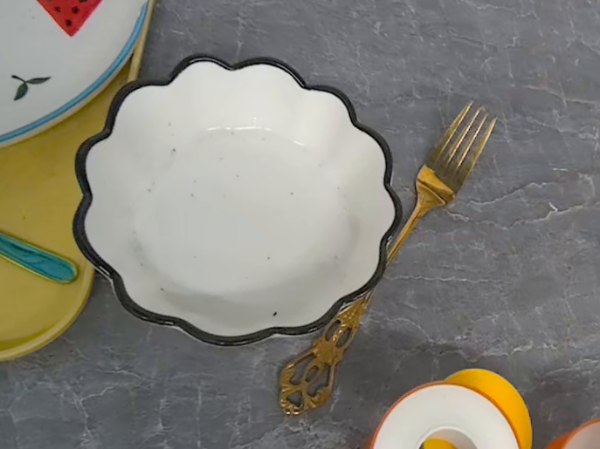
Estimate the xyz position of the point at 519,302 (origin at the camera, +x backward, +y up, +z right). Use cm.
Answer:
(-33.3, -4.5, 13.1)

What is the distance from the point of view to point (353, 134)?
0.32 metres

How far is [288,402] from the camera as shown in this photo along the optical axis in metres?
0.30

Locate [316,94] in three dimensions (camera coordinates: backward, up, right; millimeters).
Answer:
(-326, 64, 12)

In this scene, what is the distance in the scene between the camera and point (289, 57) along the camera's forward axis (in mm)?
387

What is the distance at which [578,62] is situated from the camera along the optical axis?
0.42m

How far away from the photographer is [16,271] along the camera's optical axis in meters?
0.32

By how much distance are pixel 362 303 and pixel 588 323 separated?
0.14 metres

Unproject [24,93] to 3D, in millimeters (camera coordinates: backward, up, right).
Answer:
(-344, 59, -124)

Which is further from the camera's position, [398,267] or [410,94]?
[410,94]

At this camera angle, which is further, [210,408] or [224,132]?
[224,132]

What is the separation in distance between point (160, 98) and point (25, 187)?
2.86 inches

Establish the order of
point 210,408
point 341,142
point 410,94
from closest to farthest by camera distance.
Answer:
1. point 210,408
2. point 341,142
3. point 410,94

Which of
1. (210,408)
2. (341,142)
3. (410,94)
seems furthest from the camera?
(410,94)

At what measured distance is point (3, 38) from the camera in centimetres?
35.8

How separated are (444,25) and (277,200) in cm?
18.3

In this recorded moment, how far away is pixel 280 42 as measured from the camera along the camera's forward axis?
391mm

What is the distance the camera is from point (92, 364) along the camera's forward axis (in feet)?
1.00

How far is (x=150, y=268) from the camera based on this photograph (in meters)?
0.31

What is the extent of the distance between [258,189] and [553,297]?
0.18 m

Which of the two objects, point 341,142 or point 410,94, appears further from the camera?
point 410,94

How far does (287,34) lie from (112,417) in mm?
228

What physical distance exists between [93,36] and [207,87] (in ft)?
0.23
